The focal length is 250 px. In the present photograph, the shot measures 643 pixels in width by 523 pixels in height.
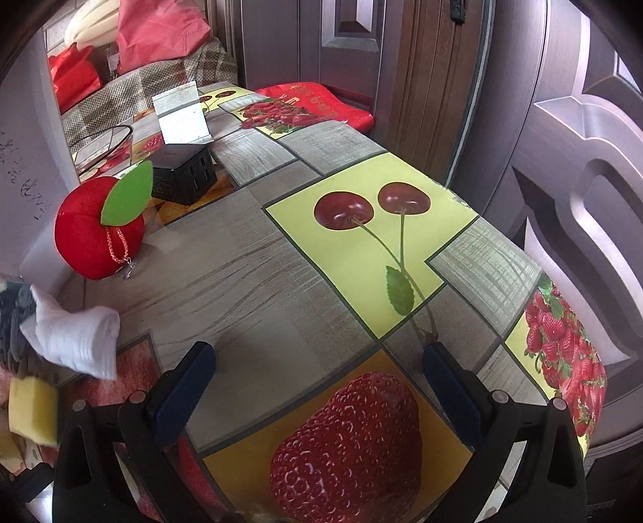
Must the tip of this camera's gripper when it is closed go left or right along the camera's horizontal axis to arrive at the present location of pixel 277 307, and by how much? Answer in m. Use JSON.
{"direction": "left", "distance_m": 0.022}

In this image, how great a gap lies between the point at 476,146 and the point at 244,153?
0.990 feet

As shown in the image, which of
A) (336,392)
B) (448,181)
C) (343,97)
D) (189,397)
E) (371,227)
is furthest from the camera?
(343,97)

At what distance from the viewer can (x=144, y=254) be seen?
0.483 feet

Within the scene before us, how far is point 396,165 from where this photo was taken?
0.192m

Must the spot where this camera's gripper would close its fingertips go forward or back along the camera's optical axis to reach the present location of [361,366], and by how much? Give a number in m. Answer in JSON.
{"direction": "back", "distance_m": 0.023}

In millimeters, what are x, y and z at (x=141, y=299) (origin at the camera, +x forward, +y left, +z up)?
(126, 111, -17)

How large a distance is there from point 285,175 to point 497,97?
320 mm

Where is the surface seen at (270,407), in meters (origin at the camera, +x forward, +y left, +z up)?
(0.096, 0.021, -0.059)

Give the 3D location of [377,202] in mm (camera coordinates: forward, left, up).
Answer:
(166, -41, 49)

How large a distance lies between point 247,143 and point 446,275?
0.734 feet

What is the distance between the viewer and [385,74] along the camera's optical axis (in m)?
0.371

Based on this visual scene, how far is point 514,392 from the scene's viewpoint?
0.090 metres

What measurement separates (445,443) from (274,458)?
7.7cm

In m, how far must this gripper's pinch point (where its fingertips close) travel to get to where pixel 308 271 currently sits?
0.039

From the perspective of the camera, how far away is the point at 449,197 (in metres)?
0.169

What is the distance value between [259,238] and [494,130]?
1.220ft

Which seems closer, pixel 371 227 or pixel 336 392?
pixel 336 392

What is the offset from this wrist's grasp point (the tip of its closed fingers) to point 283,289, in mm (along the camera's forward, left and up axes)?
(1, 20, 28)

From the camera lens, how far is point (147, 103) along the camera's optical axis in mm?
412

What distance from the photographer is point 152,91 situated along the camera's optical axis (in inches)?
15.58

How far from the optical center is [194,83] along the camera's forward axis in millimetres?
199

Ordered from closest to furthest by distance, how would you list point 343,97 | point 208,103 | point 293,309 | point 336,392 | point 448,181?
point 336,392, point 293,309, point 448,181, point 208,103, point 343,97

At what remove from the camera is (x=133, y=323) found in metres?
0.116

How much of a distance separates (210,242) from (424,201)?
0.152 meters

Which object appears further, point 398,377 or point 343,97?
point 343,97

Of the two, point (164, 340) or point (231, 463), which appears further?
point (164, 340)
